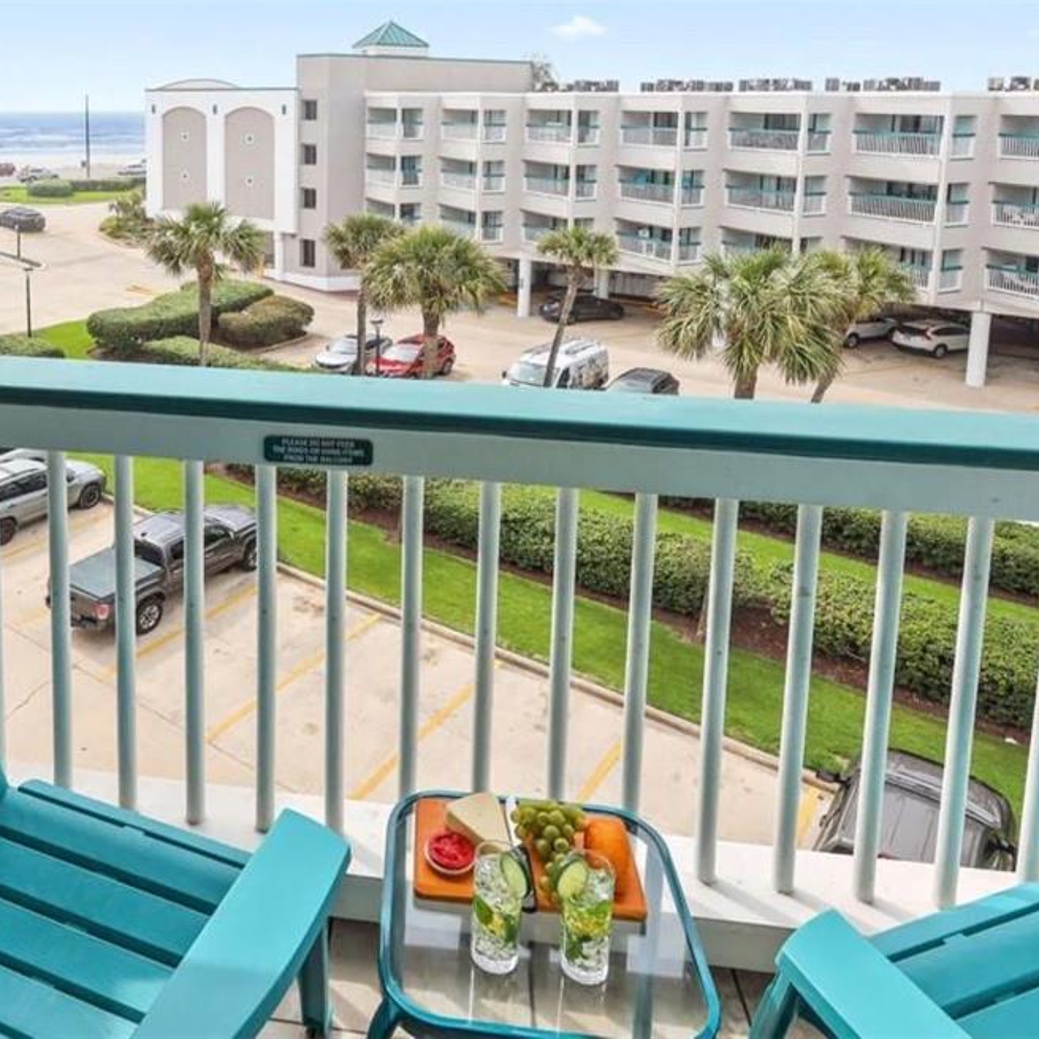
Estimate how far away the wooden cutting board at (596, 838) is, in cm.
111.7
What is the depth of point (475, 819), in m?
1.18
